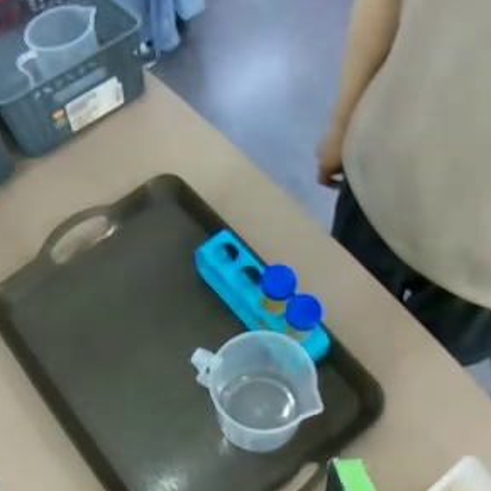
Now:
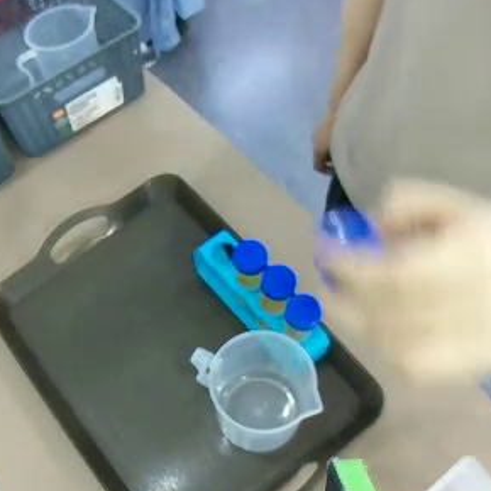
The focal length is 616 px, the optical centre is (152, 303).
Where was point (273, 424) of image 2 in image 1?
[273, 424]
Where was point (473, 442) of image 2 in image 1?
[473, 442]
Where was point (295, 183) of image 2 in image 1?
[297, 184]
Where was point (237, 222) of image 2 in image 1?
[237, 222]
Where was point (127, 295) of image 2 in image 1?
[128, 295]
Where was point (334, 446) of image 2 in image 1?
[334, 445]
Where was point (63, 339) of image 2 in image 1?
[63, 339]
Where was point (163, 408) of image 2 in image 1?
[163, 408]
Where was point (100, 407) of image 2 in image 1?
[100, 407]
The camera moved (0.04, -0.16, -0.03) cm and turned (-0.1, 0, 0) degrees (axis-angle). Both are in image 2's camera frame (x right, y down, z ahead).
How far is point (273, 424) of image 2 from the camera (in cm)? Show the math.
Same point in image 1: (273, 424)
Lens distortion: small
Corrected for the turn = (273, 424) rotated by (0.1, 0, 0) degrees = (273, 423)
Shift in y = 423 − 424 = -1 px, too small to triangulate
Estimated depth ≈ 62.6 cm
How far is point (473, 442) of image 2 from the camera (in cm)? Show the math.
Same point in image 1: (473, 442)
Lens distortion: too large to triangulate
Estimated depth ≈ 58.7 cm
